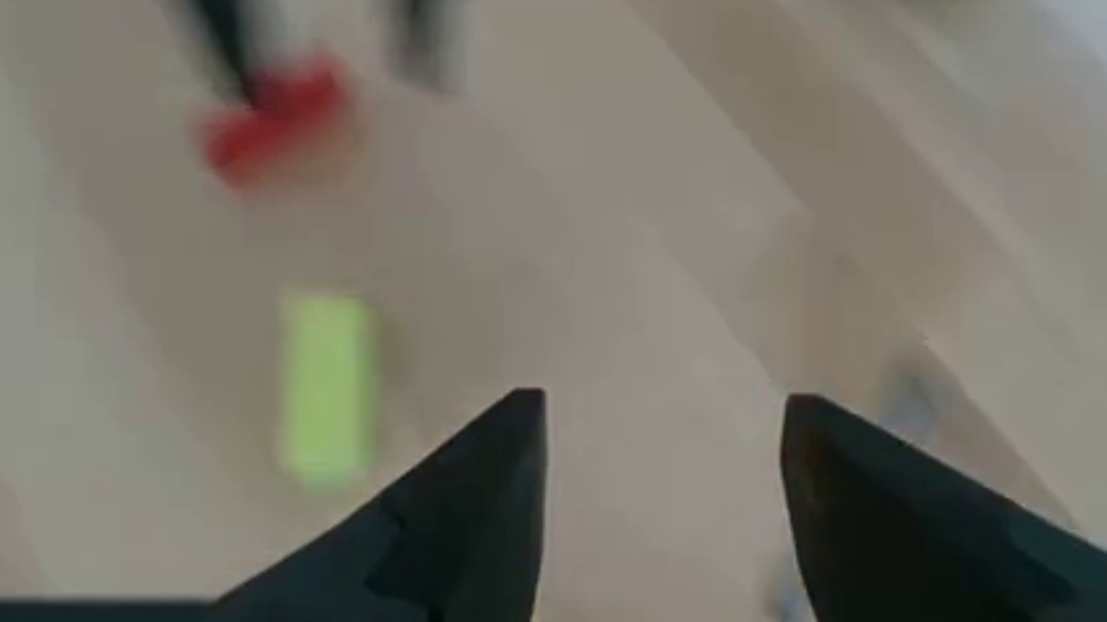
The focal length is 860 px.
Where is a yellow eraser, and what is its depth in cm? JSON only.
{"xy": [328, 438], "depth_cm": 22.4}
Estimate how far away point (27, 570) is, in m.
0.207
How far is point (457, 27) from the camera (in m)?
0.293
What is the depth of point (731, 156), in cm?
28.4
